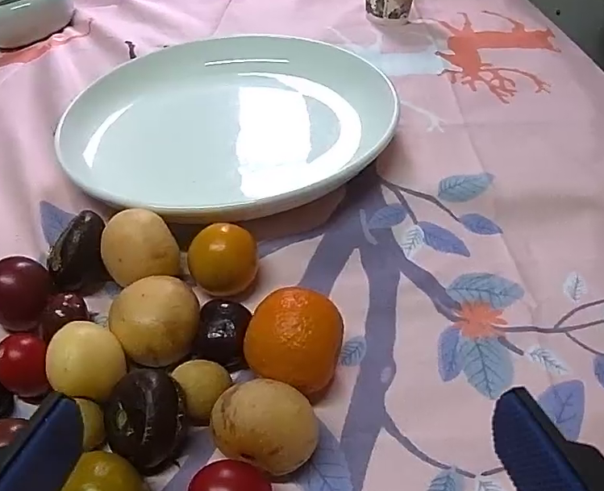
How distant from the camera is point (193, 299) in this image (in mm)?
232

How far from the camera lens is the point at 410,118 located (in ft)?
1.248

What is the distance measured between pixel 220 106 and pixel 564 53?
388 millimetres

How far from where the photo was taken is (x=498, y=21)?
53.2 cm

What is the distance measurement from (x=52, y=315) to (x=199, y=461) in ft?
0.332

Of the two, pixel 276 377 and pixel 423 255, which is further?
pixel 423 255

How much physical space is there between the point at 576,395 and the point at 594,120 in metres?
0.276

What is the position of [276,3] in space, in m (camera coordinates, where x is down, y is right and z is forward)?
(-0.320, -0.033, 0.601)

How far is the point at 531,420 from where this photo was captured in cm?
9.1

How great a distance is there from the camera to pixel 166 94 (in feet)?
1.351

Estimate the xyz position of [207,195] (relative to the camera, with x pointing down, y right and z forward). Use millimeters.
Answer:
(-32, -61, 315)

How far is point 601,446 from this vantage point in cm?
18.0

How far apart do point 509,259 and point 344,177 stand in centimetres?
10.7

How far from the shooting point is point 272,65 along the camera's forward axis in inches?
16.93

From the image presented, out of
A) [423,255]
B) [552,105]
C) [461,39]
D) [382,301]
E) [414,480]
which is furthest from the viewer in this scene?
[461,39]

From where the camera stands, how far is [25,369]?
0.650 feet

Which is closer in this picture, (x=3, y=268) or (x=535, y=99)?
(x=3, y=268)

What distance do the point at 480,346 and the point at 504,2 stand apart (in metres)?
0.562

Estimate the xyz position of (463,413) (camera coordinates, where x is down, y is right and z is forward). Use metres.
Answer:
(0.075, 0.073, 0.206)

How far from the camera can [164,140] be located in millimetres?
362

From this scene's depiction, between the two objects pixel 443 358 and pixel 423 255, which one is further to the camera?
pixel 423 255

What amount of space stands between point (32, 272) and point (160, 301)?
7.9cm

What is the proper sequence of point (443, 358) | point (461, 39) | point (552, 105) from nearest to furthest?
point (443, 358) < point (552, 105) < point (461, 39)
